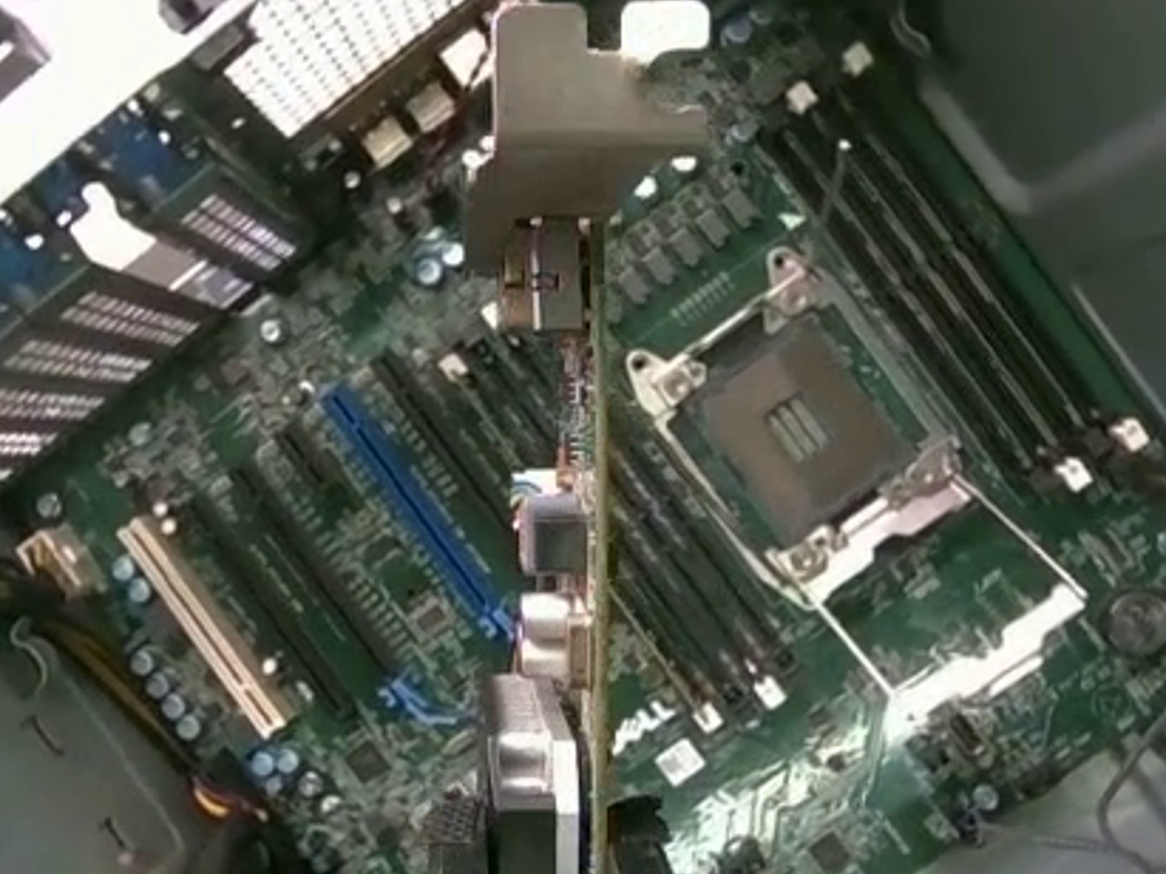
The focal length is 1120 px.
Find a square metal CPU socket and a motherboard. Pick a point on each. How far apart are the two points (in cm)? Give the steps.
Square metal CPU socket: at (778, 410), depth ≈ 36.4 cm
Motherboard: at (897, 603), depth ≈ 36.5 cm
Gap in the image plane ≈ 7.4 cm
Depth gap = 36.5 - 36.4 = 0.1 cm
Total distance = sqrt(gap in the image plane^2 + depth gap^2) = sqrt(7.4^2 + 0.1^2) = 7.4 cm
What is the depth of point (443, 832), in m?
0.139
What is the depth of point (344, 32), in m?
0.297
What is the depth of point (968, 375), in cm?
35.7
